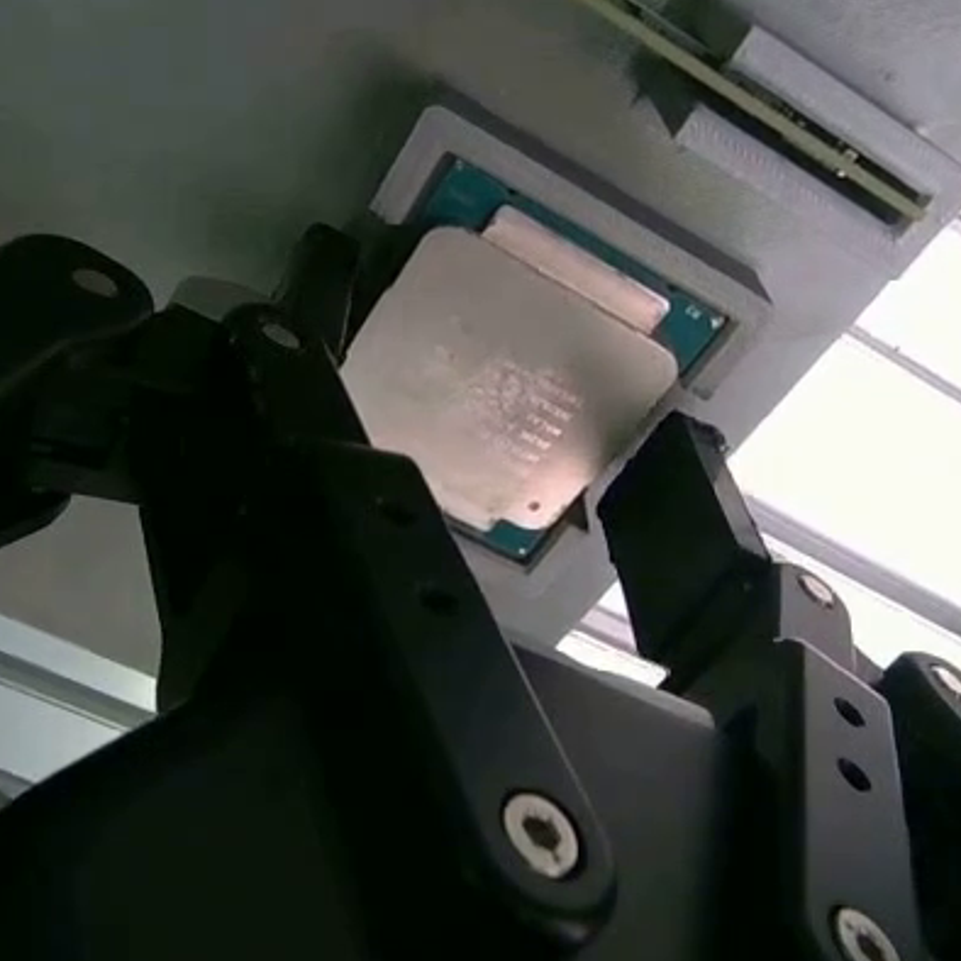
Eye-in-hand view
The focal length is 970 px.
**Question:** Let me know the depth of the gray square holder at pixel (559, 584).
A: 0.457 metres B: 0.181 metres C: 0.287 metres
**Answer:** B

